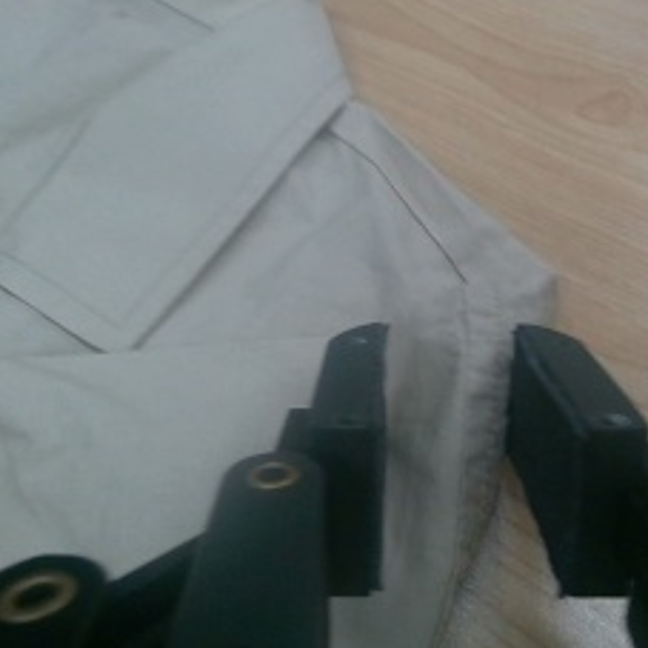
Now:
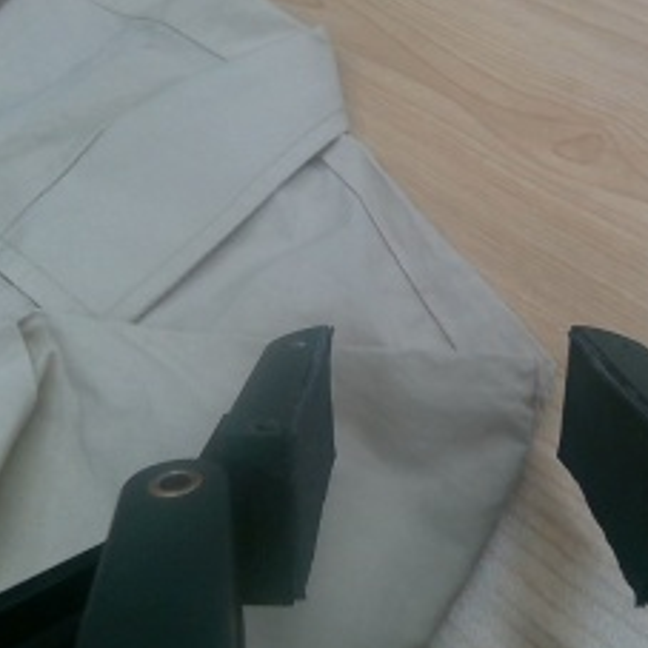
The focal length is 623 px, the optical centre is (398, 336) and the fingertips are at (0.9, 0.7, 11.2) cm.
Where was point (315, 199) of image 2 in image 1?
[330, 173]
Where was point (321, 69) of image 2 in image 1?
[315, 33]
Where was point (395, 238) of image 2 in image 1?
[421, 207]
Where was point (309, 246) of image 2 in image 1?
[331, 225]
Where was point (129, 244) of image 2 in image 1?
[137, 240]
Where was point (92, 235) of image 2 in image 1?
[95, 235]
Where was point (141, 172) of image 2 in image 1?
[138, 160]
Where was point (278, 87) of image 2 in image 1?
[273, 54]
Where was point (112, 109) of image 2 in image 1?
[94, 92]
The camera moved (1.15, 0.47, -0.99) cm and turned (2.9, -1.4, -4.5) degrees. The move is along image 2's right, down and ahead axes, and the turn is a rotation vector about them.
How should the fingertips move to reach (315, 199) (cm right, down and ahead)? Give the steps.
Match in image 1: (330, 173)
Lens distortion: small
Without the rotation = (330, 173) rotated by (-2.9, 1.4, 4.5) degrees = (358, 202)
Disparity in x = 358 - 315 = 43 px
Pixels from centre = 358 - 398 = -40 px
Depth = (focal length * move right - pixels from centre * move ahead) / disparity = (623 * 1.15 - (-40) * (-0.99)) / 43 = (716.45 - 39.6) / 43 = 676.85 / 43 = 15.7 cm
Right of the camera = (x - centre x) * depth / focal length = (315 - 398) * 15.7 / 623 = -2.1 cm
Down from the camera = (y - centre y) * depth / focal length = (199 - 336) * 15.7 / 623 = -3.5 cm
Offset = (right, down, depth) - fingertips = (-2.1, -3.5, 15.7) - (0.9, 0.7, 11.2) = (-3.0, -4.2, 4.5) cm
Would the fingertips close on that exact spot? no
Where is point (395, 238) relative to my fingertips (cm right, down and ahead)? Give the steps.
Match in image 1: (421, 207)
Lens distortion: small
Without the rotation = (421, 207) rotated by (-2.9, 1.4, 4.5) degrees = (445, 242)
Disparity in x = 445 - 395 = 50 px
Pixels from centre = 445 - 398 = 47 px
Depth = (focal length * move right - pixels from centre * move ahead) / disparity = (623 * 1.15 - 47 * (-0.99)) / 50 = (716.45 - (-46.53)) / 50 = 762.98 / 50 = 15.3 cm
Right of the camera = (x - centre x) * depth / focal length = (395 - 398) * 15.3 / 623 = -0.1 cm
Down from the camera = (y - centre y) * depth / focal length = (238 - 336) * 15.3 / 623 = -2.4 cm
Offset = (right, down, depth) - fingertips = (-0.1, -2.4, 15.3) - (0.9, 0.7, 11.2) = (-1.0, -3.1, 4.1) cm
Would the fingertips close on that exact spot? no
